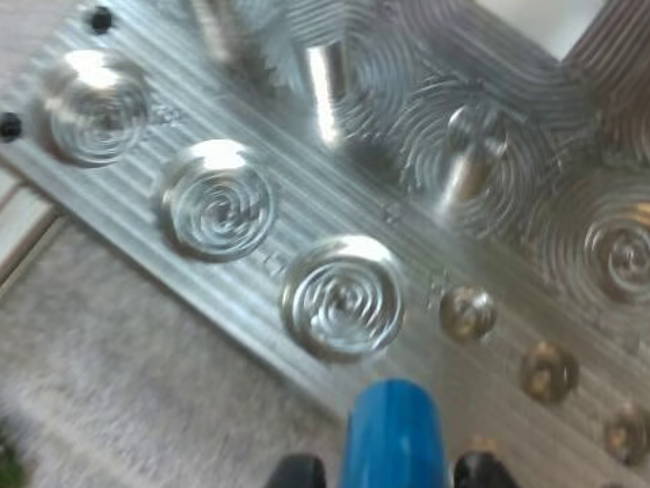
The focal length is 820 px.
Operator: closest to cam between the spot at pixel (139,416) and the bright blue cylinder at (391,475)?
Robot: bright blue cylinder at (391,475)
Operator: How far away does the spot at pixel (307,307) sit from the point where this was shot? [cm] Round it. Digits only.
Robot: 26
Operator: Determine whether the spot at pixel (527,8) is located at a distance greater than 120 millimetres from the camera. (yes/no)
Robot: yes
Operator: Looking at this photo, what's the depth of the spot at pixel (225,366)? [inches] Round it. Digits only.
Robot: 12
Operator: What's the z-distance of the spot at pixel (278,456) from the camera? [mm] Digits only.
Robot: 308
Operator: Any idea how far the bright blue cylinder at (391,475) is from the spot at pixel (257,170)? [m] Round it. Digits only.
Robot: 0.17
